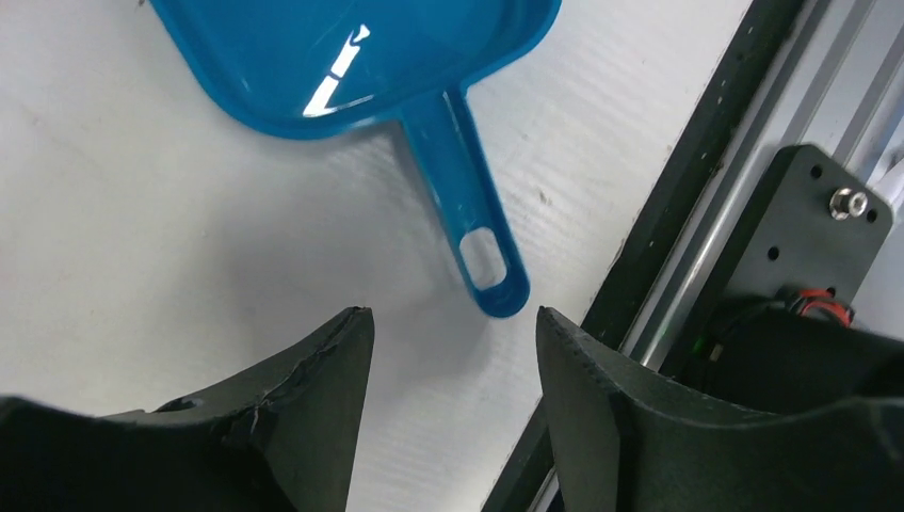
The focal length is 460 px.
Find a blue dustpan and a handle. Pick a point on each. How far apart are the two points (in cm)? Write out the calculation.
Blue dustpan: at (315, 68), depth ≈ 13.4 cm
Handle: at (437, 122), depth ≈ 13.3 cm
Gap across the image ≈ 4.0 cm
Depth gap = 13.4 - 13.3 = 0.1 cm
Distance = sqrt(gap across the image^2 + depth gap^2) = sqrt(4.0^2 + 0.1^2) = 4.0 cm
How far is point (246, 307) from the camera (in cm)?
14.5
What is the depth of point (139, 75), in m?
0.13
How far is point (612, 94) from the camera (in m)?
0.16
